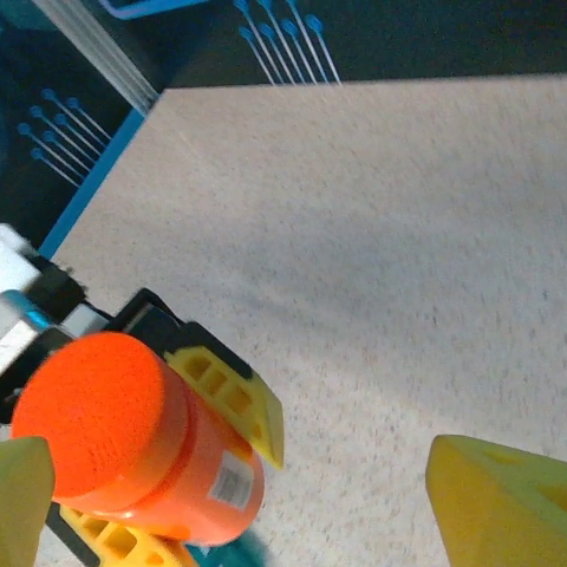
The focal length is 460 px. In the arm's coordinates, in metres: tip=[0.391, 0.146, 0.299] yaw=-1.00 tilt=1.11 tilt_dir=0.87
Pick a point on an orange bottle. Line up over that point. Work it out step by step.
Orange bottle: at (148, 460)
Spot straight below the gripper: (467, 543)
Gap right in the image: about -0.035 m
Gap up in the image: about 0.007 m
Image right, in the arm's axes = (cos(yaw), sin(yaw)) = (cos(-1.00), sin(-1.00)) = (0.540, -0.841)
Image up, in the arm's axes = (-sin(yaw), cos(yaw)) = (0.841, 0.540)
Move = gap right * image right + gap up * image up = -0.035 * (0.540, -0.841) + 0.007 * (0.841, 0.540) = (-0.013, 0.033) m
Goal = tip + move = (0.391, 0.146) + (-0.013, 0.033) = (0.378, 0.179) m
Length of the move = sqrt((-0.013)^2 + 0.033^2) = 0.035 m
Lined up before moving (within 0.02 m)? 0.035 >= 0.02, so no
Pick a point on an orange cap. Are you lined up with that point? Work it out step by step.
Orange cap: at (105, 402)
Spot straight below the gripper: (467, 543)
Gap right in the image: about -0.045 m
Gap up in the image: about 0.022 m
Image right, in the arm's axes = (cos(yaw), sin(yaw)) = (cos(-1.00), sin(-1.00)) = (0.540, -0.841)
Image up, in the arm's axes = (-sin(yaw), cos(yaw)) = (0.841, 0.540)
Move = gap right * image right + gap up * image up = -0.045 * (0.540, -0.841) + 0.022 * (0.841, 0.540) = (-0.006, 0.050) m
Goal = tip + move = (0.391, 0.146) + (-0.006, 0.050) = (0.385, 0.196) m
Length of the move = sqrt((-0.006)^2 + 0.050^2) = 0.050 m
Lined up (within 0.02 m)? 0.050 >= 0.02, so no
